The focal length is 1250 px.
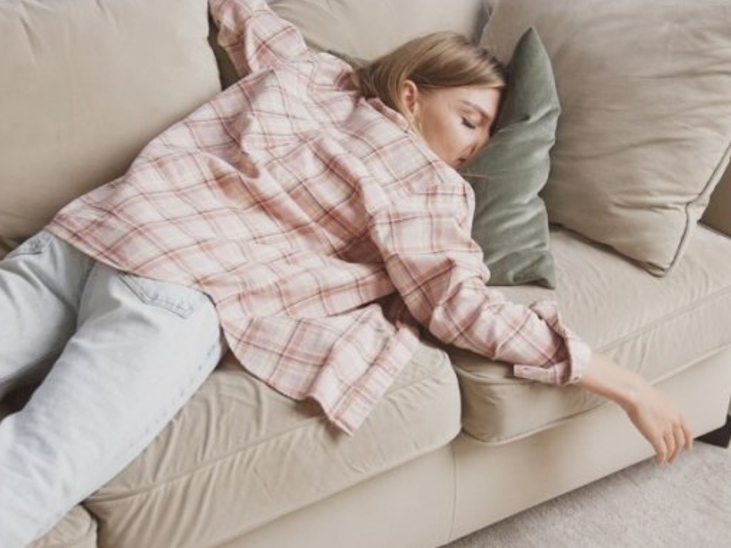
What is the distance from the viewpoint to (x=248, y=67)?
1953mm

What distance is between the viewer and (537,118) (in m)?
1.88

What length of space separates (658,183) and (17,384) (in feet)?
3.17

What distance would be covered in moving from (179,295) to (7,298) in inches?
9.3

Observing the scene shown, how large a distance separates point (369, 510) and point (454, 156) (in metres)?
0.55

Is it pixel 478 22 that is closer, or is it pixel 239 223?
pixel 239 223

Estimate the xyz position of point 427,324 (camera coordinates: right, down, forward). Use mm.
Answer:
(81, 67, 1683)

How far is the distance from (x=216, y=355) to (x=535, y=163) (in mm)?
573

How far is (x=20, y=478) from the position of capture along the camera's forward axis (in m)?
1.37

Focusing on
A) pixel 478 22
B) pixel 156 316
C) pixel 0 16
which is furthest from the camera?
pixel 478 22

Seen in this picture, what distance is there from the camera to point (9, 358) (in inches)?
62.5

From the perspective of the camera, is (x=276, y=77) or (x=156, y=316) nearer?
(x=156, y=316)

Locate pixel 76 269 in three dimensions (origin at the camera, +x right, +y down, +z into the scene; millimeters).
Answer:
(-396, -6, 1686)

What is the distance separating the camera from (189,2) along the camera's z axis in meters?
1.98

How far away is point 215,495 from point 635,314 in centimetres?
68

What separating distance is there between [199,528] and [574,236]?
79 centimetres

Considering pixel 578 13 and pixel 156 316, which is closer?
pixel 156 316

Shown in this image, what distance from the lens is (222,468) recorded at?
1.50m

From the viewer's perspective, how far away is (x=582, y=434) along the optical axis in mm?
1876

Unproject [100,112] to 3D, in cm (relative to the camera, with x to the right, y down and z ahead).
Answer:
(-40, -24, 186)

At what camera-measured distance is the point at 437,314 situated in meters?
1.66

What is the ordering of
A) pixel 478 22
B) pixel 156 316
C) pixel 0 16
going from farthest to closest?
1. pixel 478 22
2. pixel 0 16
3. pixel 156 316

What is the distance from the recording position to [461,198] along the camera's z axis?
177cm
